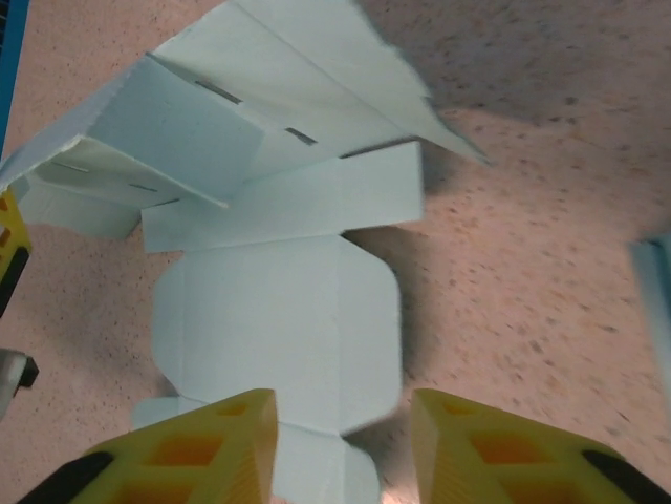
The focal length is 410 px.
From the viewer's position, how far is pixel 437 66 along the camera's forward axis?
0.206 meters

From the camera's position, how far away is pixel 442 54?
205 mm

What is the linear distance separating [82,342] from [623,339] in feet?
1.314

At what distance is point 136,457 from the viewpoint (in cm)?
6.3

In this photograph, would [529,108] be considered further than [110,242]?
No

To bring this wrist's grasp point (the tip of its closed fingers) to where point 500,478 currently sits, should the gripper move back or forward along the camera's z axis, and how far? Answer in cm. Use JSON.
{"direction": "back", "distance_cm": 3.6}

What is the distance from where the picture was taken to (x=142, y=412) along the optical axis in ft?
1.011

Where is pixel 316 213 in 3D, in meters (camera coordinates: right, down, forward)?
(-0.012, -0.024, 0.230)

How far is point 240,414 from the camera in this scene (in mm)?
77

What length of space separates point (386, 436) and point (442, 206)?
11.8 cm

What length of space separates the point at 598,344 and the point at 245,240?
0.642 feet

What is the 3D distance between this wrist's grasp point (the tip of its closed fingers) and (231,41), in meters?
0.111

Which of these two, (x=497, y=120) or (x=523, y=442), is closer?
(x=523, y=442)

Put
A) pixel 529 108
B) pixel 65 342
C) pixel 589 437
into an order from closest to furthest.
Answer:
pixel 589 437
pixel 529 108
pixel 65 342

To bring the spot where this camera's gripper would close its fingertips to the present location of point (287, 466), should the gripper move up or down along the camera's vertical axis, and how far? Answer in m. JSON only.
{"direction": "down", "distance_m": 0.086}

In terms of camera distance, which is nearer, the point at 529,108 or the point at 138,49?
the point at 529,108

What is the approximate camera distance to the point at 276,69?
13.8cm

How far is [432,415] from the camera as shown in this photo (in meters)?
0.075

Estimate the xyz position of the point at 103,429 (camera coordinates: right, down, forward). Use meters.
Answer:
(-0.194, 0.144, 0.337)

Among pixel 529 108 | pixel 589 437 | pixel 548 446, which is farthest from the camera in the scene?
pixel 529 108

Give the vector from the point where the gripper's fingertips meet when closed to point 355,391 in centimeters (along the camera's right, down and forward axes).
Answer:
(0.8, 3.5, 12.0)

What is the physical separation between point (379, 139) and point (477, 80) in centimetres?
5.5

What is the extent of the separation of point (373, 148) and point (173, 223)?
0.174 meters

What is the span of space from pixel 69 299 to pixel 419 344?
0.345m

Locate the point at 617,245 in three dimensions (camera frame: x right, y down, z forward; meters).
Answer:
(0.111, -0.004, 0.160)

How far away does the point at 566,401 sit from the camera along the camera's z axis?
165 millimetres

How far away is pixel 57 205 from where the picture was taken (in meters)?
0.276
